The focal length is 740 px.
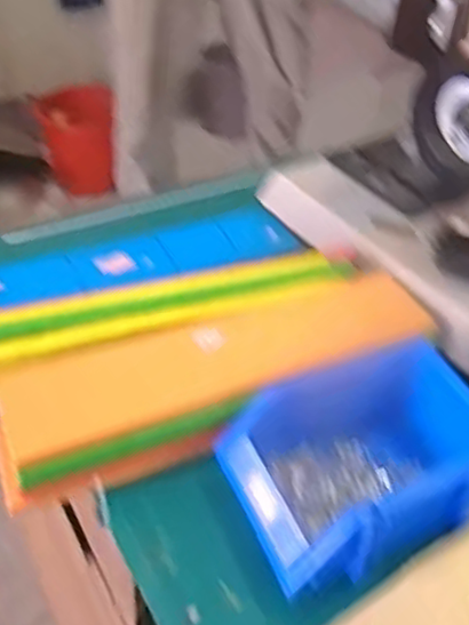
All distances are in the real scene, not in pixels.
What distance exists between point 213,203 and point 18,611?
0.802 meters

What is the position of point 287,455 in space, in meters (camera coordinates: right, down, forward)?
(0.041, 0.105, 0.579)

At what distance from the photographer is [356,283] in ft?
2.212

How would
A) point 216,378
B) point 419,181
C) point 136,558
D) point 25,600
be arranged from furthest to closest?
point 25,600
point 419,181
point 216,378
point 136,558

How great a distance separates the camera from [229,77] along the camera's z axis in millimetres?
2450

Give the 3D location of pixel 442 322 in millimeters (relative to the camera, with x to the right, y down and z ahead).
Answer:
(185, 9, 652)

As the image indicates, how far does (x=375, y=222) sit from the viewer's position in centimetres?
73.6

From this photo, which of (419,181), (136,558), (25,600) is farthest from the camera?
(25,600)

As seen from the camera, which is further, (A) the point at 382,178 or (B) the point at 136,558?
(A) the point at 382,178

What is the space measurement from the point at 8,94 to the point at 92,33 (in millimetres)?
389

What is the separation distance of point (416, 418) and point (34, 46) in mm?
2325

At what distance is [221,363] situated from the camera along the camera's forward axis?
0.627 m

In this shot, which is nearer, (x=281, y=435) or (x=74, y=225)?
(x=281, y=435)

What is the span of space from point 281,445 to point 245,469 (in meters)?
0.043

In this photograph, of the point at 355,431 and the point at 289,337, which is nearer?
the point at 355,431

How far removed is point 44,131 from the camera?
239.8cm

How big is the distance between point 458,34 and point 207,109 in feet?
6.170

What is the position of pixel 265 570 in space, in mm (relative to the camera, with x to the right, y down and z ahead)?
(23, 168, 524)

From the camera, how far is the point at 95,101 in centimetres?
237.2

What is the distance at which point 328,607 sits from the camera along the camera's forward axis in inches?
20.05

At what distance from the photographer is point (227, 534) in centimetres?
55.0

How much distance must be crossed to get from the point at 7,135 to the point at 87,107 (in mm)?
268

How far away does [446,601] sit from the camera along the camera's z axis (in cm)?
52.4
